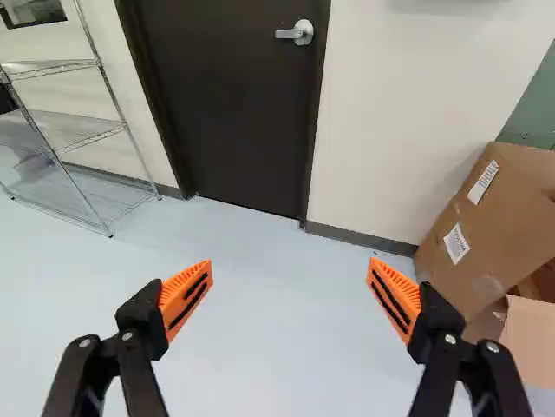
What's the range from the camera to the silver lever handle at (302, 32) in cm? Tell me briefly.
Around 74.0 cm.
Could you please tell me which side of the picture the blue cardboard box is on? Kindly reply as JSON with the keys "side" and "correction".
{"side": "right", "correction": "The cardboard box is brown, not blue."}
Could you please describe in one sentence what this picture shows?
Two orange-tipped gripper fingers reach out over a pale floor towards a closed dark door, with a wire shelving unit on the left and cardboard packaging on the right.
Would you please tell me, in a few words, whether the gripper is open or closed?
It is open.
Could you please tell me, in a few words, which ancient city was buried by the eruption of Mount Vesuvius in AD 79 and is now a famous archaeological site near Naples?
Pompeii
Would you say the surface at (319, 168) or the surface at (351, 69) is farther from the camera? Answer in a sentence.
The farther one is the surface at (319, 168).
